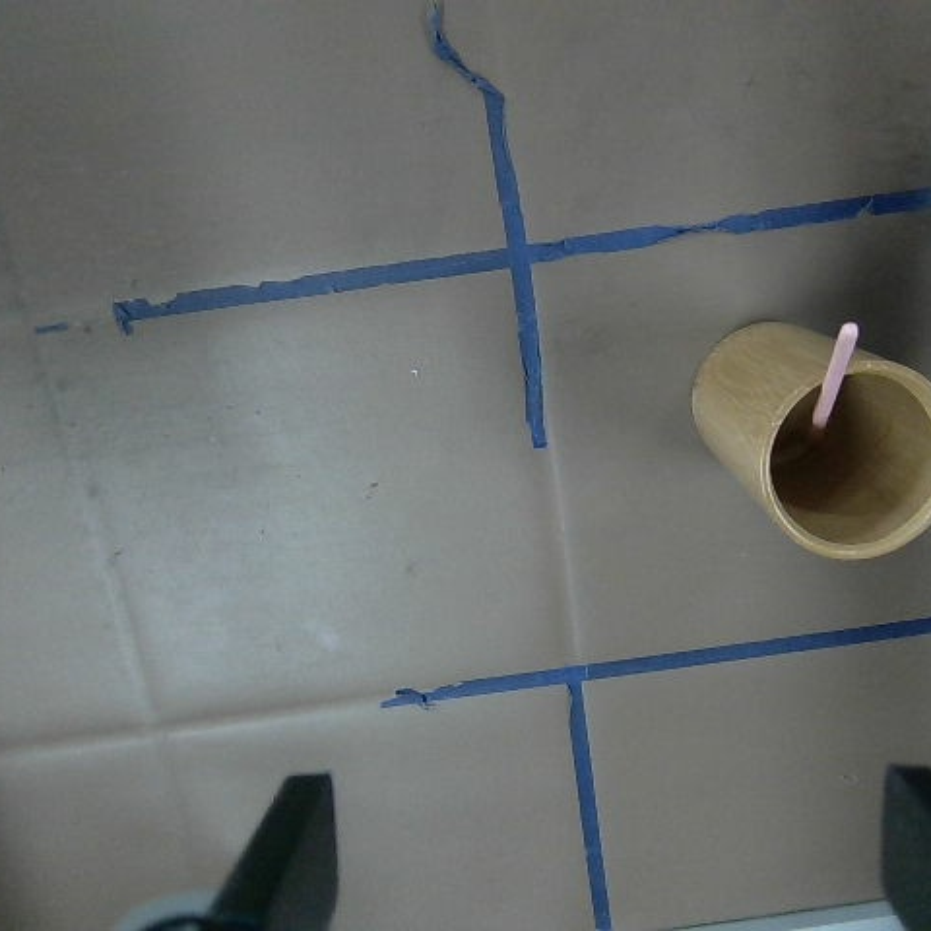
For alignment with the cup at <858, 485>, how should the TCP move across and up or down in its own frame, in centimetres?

13.7 centimetres to the right and 2.4 centimetres up

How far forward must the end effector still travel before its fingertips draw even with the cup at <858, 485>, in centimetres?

roughly 26.3 centimetres

